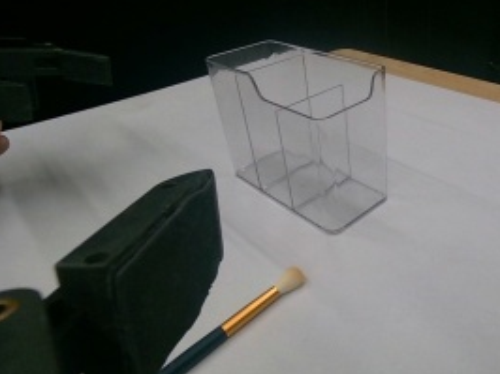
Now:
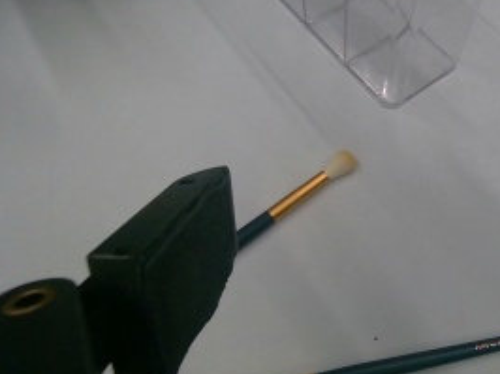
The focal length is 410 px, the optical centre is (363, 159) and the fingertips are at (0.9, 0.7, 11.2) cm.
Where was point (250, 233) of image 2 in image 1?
[204, 348]
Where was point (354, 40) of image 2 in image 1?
[300, 193]
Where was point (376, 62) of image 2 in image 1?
[318, 204]
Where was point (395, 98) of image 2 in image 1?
[336, 226]
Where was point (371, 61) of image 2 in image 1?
[315, 205]
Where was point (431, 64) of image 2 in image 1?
[365, 199]
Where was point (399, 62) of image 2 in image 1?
[336, 201]
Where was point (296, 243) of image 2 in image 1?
[248, 354]
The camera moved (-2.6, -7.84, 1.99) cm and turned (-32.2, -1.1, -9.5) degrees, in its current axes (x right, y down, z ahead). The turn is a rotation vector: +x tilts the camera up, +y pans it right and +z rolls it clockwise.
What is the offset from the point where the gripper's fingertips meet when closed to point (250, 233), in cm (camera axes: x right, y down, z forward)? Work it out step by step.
Match in image 1: (204, 348)
Lens distortion: small
Corrected for the turn = (204, 348) rotated by (32.2, 1.1, 9.5) degrees = (216, 80)
Shift in y = 80 - 233 = -153 px
Pixels from centre = 80 - 159 = -79 px
Depth = (focal length × move down - pixels from centre × move ahead) / shift = (410 × (-7.84) - (-79) × 1.99) / (-153) = (-3214.4 - (-157.21)) / (-153) = -3057.19 / (-153) = 20.0 cm
Right of the camera = (x - centre x) × depth / focal length = (250 - 363) × 20.0 / 410 = -5.5 cm
Down from the camera = (y - centre y) × depth / focal length = (233 - 159) × 20.0 / 410 = 3.6 cm
Offset = (right, down, depth) - fingertips = (-5.5, 3.6, 20.0) - (0.9, 0.7, 11.2) = (-6.4, 2.9, 8.8) cm
Is that point where the fingertips would close? no
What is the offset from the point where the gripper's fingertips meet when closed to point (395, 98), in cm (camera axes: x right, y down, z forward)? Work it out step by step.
Match in image 1: (336, 226)
Lens distortion: small
Corrected for the turn = (336, 226) rotated by (32.2, 1.1, 9.5) degrees = (351, -19)
Shift in y = -19 - 98 = -117 px
Pixels from centre = -19 - 159 = -178 px
Depth = (focal length × move down - pixels from centre × move ahead) / shift = (410 × (-7.84) - (-178) × 1.99) / (-117) = (-3214.4 - (-354.22)) / (-117) = -2860.18 / (-117) = 24.4 cm
Right of the camera = (x - centre x) × depth / focal length = (395 - 363) × 24.4 / 410 = 1.9 cm
Down from the camera = (y - centre y) × depth / focal length = (98 - 159) × 24.4 / 410 = -3.6 cm
Offset = (right, down, depth) - fingertips = (1.9, -3.6, 24.4) - (0.9, 0.7, 11.2) = (1.0, -4.3, 13.2) cm
Is that point where the fingertips would close? no
